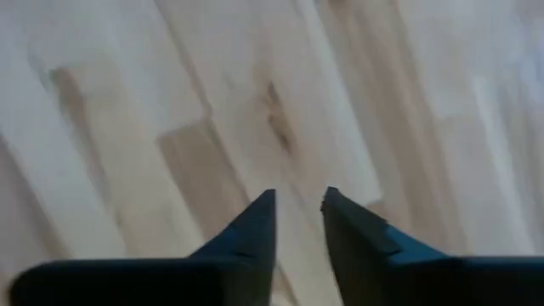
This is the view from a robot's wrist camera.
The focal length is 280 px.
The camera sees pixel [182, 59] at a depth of 18 cm.
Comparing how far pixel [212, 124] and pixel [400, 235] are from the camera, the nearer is pixel [400, 235].
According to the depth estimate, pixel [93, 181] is 18 cm from the camera.
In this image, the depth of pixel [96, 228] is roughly 19 cm.
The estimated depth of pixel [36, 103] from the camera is 18 cm.
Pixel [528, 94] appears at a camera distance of 20 cm.
